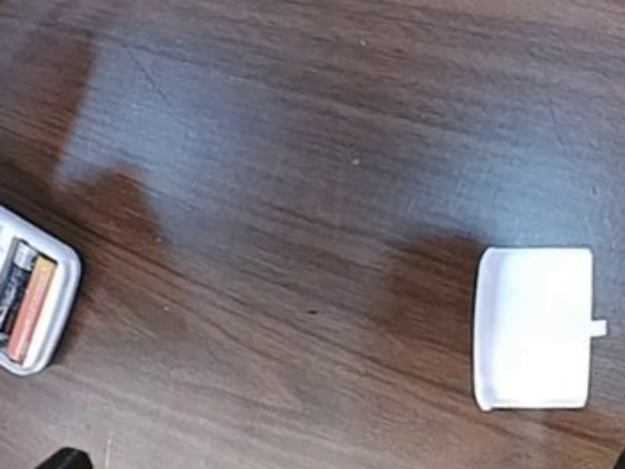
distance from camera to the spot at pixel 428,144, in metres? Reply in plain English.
The spot at pixel 428,144 sits 0.189 metres from the camera.
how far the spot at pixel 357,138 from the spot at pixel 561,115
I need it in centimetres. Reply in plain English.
distance from the spot at pixel 357,138 to the spot at pixel 561,115 is roughly 6.6 centimetres
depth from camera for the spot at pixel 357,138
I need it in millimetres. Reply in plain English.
The spot at pixel 357,138 lies at roughly 195 millimetres from the camera.
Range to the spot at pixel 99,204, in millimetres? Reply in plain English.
From where the picture was taken, the spot at pixel 99,204 is about 221 millimetres away.
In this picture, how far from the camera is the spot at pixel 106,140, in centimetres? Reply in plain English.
The spot at pixel 106,140 is at a depth of 22.2 centimetres.
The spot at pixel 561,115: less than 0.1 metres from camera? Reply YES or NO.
NO
